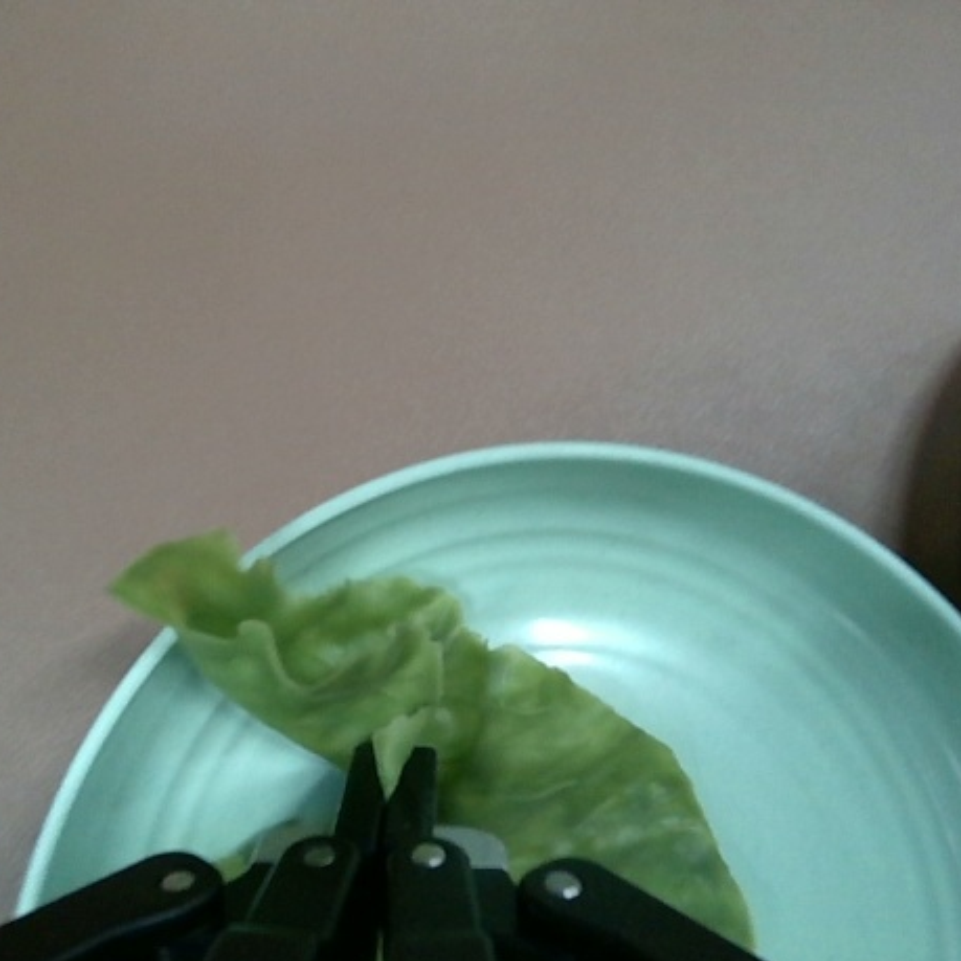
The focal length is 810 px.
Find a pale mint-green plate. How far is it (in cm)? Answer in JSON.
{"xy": [815, 629], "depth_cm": 15.9}
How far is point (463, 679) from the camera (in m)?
0.15
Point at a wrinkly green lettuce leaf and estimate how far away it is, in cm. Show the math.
Location: (394, 691)
Edge pixels: (165, 542), (742, 892)
Span in the image = √((742 − 165)² + (892 − 542)²) = 675 px
Real span ≈ 12.3 cm
Depth = focal length × real span ÷ span in the image = 810 × 12.3 ÷ 675 = 14.8 cm
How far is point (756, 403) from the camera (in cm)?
19.1
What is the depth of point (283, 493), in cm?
17.8
